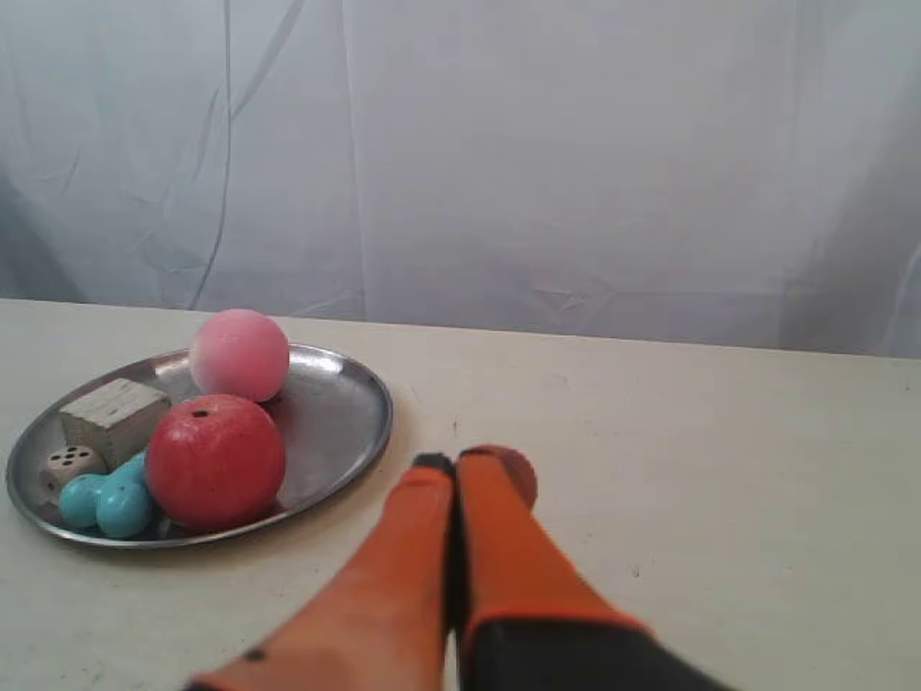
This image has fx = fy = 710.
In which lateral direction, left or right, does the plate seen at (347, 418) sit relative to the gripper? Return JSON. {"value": "left"}
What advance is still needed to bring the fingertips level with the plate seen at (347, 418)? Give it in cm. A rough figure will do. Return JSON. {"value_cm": 38}
